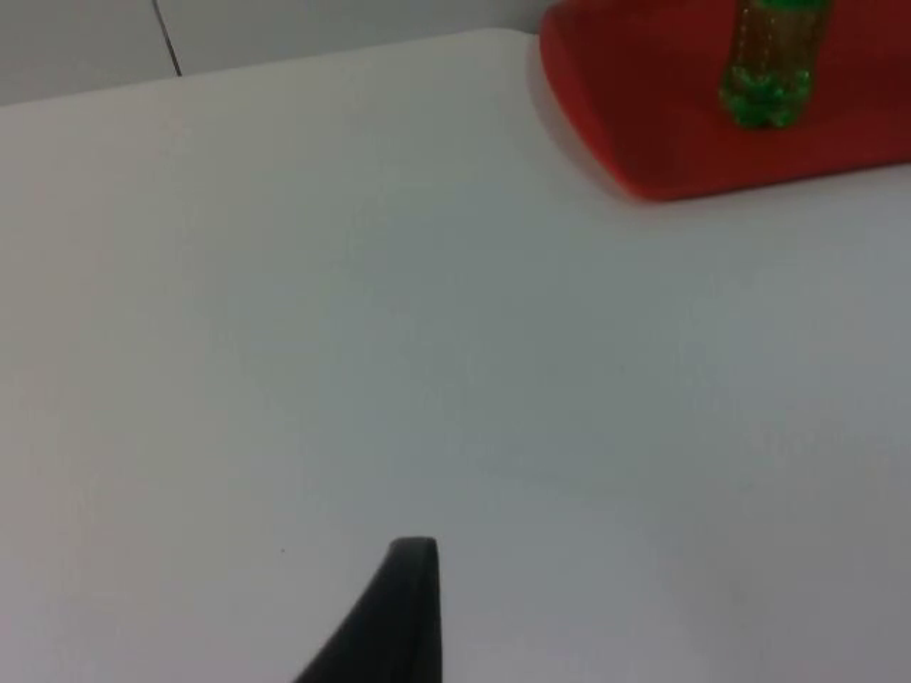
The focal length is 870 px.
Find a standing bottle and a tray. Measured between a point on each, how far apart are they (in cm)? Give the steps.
Standing bottle: at (769, 64), depth ≈ 59.8 cm
Tray: at (641, 115), depth ≈ 65.5 cm
Gap in the image plane ≈ 7.7 cm
Depth gap = 65.5 - 59.8 = 5.7 cm
Total distance = √(gap in the image plane² + depth gap²) = √(7.7² + 5.7²) = 9.6 cm
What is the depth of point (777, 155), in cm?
62.0
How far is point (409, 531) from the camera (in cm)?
44.8
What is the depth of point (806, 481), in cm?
45.8
